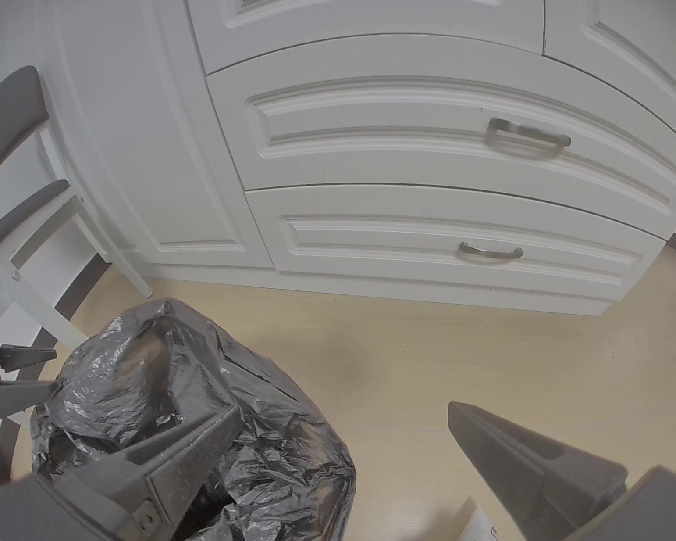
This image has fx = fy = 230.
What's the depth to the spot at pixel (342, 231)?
37.2cm
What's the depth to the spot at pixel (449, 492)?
21.5cm
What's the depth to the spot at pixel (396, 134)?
25.0cm
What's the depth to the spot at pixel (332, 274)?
46.3cm
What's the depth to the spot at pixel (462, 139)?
23.2cm
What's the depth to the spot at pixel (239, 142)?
29.1cm
